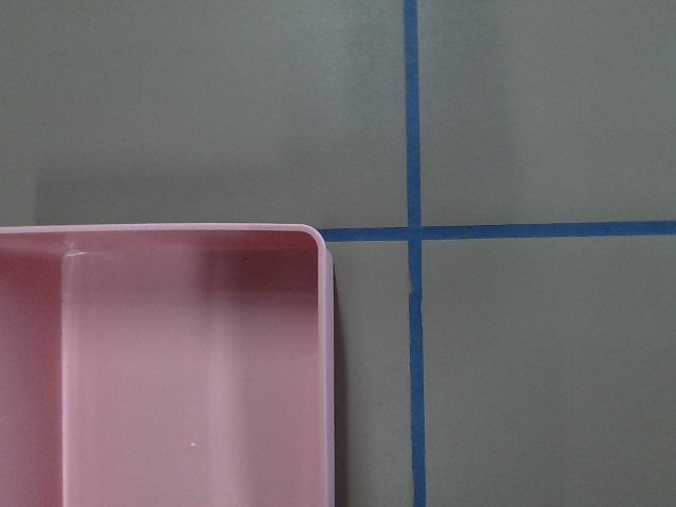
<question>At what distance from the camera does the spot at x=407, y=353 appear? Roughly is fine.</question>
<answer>~38cm.</answer>
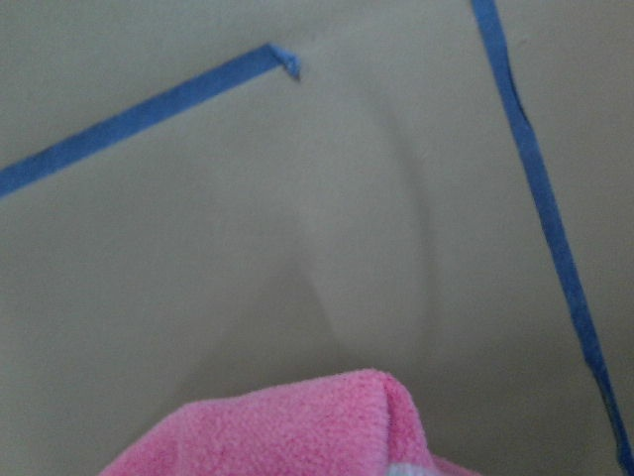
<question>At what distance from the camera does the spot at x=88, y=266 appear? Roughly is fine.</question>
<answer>~19cm.</answer>
